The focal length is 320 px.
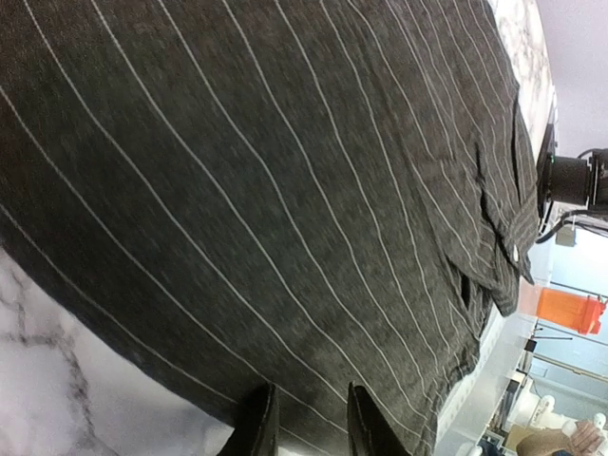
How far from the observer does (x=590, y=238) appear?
1.951 m

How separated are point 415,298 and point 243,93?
0.102 metres

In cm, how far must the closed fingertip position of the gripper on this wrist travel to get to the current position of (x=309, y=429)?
1.8

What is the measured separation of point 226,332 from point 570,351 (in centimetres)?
425.1

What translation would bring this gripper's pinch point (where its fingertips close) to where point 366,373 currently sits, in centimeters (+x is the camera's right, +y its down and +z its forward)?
(2.1, 0.1, 2.3)

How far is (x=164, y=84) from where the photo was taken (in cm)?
5.3

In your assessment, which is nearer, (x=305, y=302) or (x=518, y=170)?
(x=305, y=302)

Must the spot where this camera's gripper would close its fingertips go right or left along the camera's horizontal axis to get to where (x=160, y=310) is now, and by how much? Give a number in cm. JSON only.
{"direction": "left", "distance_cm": 3.3}

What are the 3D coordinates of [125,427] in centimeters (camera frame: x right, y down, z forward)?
(-5.0, 5.2, 6.6)

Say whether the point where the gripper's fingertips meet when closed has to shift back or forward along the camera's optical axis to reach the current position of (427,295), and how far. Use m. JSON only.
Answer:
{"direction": "forward", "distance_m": 0.037}

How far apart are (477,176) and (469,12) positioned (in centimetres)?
8.3

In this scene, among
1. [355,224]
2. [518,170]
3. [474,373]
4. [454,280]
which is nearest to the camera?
[355,224]

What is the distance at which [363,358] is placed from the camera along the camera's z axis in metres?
0.113

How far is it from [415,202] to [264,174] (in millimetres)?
59

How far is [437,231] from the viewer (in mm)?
122

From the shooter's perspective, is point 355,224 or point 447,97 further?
point 447,97

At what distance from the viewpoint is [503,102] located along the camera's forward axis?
5.51 inches

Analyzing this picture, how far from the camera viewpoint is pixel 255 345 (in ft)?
0.263

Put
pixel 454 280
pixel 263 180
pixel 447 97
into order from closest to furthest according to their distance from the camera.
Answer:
1. pixel 263 180
2. pixel 447 97
3. pixel 454 280

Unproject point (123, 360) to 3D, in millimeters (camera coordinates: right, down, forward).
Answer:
(-45, 31, 65)

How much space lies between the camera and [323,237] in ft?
0.292

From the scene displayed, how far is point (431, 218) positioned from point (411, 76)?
54 millimetres

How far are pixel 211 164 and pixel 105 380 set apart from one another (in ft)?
0.191

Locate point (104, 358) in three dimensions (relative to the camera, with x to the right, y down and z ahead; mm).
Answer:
(-49, 29, 61)

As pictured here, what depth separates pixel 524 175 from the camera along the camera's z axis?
0.185 metres

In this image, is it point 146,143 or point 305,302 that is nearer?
point 146,143

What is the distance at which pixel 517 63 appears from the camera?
0.725 ft
